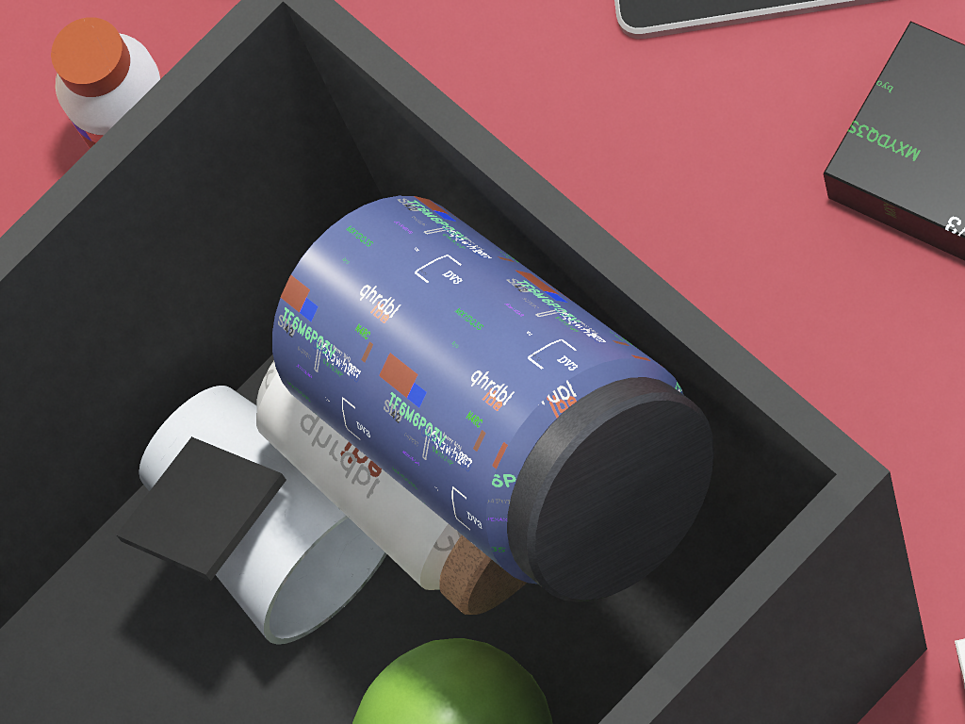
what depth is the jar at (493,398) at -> 1.20 meters
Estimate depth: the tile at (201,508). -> 1.39 meters
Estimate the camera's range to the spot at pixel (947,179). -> 1.45 meters
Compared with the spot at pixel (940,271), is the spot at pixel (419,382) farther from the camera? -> No
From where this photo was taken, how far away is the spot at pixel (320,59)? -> 1.34 meters
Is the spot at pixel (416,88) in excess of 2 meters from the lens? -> No
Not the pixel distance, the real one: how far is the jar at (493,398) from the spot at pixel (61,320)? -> 0.22 meters
